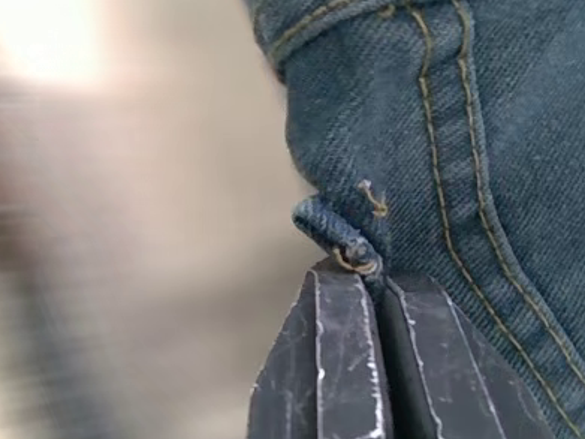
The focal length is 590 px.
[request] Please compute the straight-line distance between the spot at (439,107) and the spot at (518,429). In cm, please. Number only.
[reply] 5.6
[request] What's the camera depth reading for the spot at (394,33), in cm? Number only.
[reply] 9.3
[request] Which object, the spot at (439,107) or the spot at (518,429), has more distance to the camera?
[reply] spot at (439,107)
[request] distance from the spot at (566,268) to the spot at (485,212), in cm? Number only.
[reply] 2.1
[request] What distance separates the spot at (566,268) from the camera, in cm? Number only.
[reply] 10.6
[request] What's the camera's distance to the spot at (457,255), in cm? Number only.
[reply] 10.2
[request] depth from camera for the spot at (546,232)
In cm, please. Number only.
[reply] 10.4
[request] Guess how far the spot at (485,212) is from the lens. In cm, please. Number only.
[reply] 10.1
